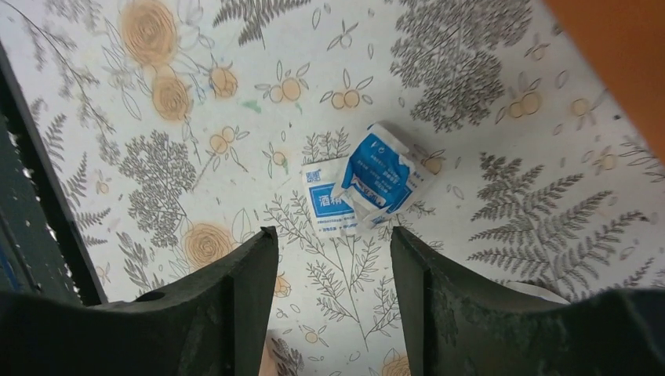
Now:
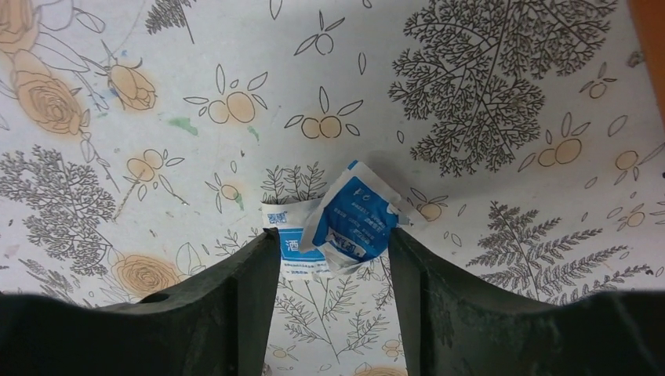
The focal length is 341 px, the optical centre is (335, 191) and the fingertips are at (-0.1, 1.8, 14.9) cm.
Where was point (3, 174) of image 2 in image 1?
[127, 155]
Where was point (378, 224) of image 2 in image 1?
[394, 177]
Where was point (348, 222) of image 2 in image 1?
[370, 174]
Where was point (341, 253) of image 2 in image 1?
[366, 200]
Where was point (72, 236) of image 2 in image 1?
[159, 207]
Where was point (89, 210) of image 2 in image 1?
[176, 182]
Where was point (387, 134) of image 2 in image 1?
[392, 100]
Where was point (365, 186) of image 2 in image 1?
[379, 140]
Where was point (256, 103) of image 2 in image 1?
[301, 85]
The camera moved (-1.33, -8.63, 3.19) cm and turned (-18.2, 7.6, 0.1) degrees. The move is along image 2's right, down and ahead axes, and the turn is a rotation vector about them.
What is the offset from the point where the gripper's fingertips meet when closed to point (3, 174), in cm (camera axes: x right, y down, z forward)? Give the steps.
Match in image 1: (127, 155)
Lens distortion: small
With the camera's turn undone = (127, 155) rotated by (18.2, -7.6, -0.1) degrees = (34, 27)
Parallax in y = 27 - 174 = -147 px
Pixels from centre = 27 - 191 = -164 px
Depth = (focal length * move down - pixels from centre * move ahead) / parallax = (341 * (-8.63) - (-164) * 3.19) / (-147) = (-2942.83 - (-523.16)) / (-147) = -2419.67 / (-147) = 16.5 cm
Right of the camera ≈ -16.3 cm
Down from the camera ≈ -0.9 cm
From the fingertips = (right, down, depth) - fingertips = (-16.3, -0.9, 16.5) - (-0.1, 1.8, 14.9) = (-16.2, -2.7, 1.6) cm
Between the fingers? no
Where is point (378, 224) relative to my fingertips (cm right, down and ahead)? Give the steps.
Match in image 1: (394, 177)
Lens distortion: small
With the camera's turn undone = (394, 177) rotated by (18.2, -7.6, -0.1) degrees = (350, 64)
Parallax in y = 64 - 224 = -160 px
Pixels from centre = 64 - 191 = -127 px
Depth = (focal length * move down - pixels from centre * move ahead) / parallax = (341 * (-8.63) - (-127) * 3.19) / (-160) = (-2942.83 - (-405.13)) / (-160) = -2537.7 / (-160) = 15.9 cm
Right of the camera = (x - centre x) * depth / focal length = (378 - 335) * 15.9 / 341 = 2.0 cm
Down from the camera = (y - centre y) * depth / focal length = (224 - 191) * 15.9 / 341 = 1.5 cm
From the fingertips = (right, down, depth) - fingertips = (2.0, 1.5, 15.9) - (-0.1, 1.8, 14.9) = (2.1, -0.3, 1.0) cm
Between the fingers? maybe
